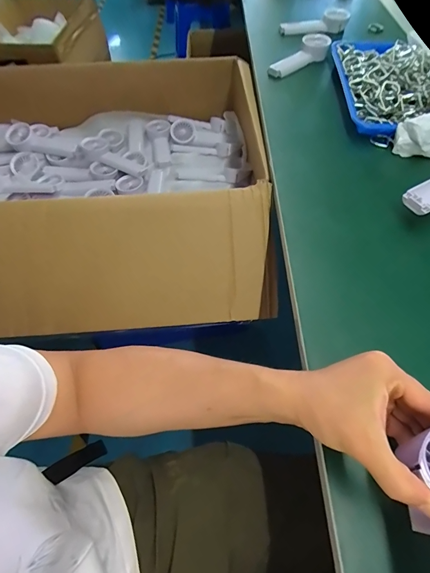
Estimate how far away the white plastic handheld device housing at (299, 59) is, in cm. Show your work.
Endpoints: (268, 68), (331, 41)
Real span ≈ 14.9 cm
Apparent span = √((331 - 268)² + (68 - 41)²) = 69 px
Focal length ≈ 320 px
Depth = focal length · real span / apparent span = 320 · 14.9 / 69 = 69.1 cm
